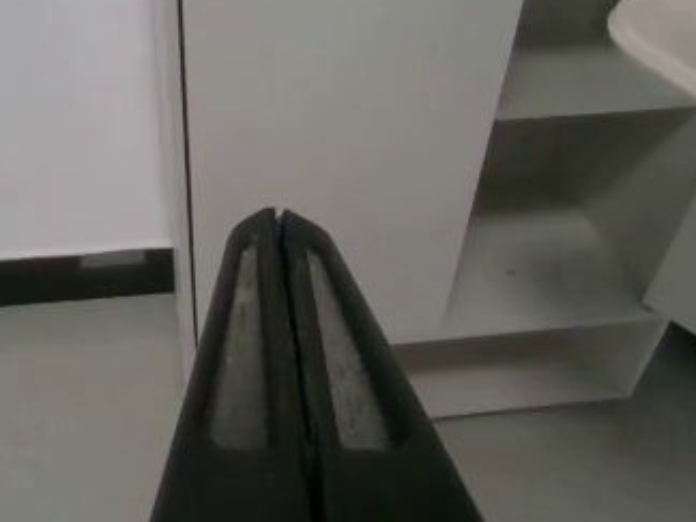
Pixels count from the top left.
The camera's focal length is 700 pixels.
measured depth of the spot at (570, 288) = 27.6 in
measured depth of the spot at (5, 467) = 23.5 in
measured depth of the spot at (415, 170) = 20.2 in
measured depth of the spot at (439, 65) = 18.4 in
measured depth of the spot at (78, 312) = 28.5 in
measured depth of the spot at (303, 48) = 16.9 in
